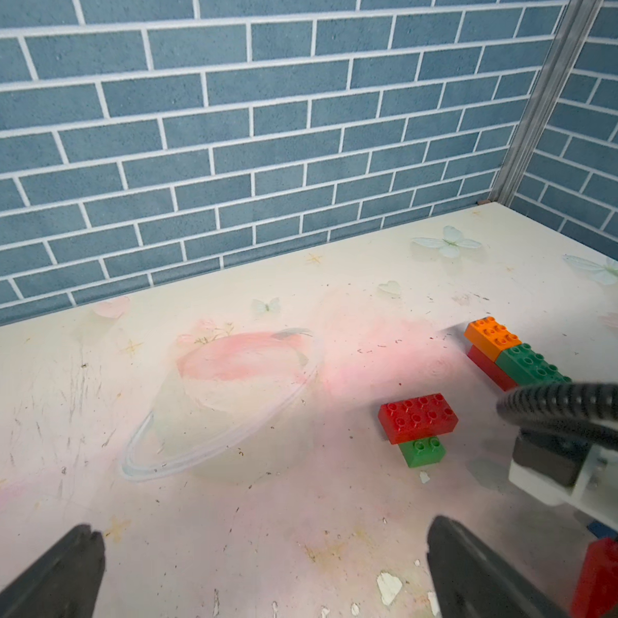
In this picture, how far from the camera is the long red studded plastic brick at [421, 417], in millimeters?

326 millimeters

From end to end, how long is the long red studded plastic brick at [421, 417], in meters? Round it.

0.07 meters

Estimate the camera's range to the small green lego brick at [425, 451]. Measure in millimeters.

327 millimeters

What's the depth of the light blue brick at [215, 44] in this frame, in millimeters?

411 millimeters

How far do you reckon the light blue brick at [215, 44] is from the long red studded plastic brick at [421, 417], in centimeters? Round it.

45 centimeters

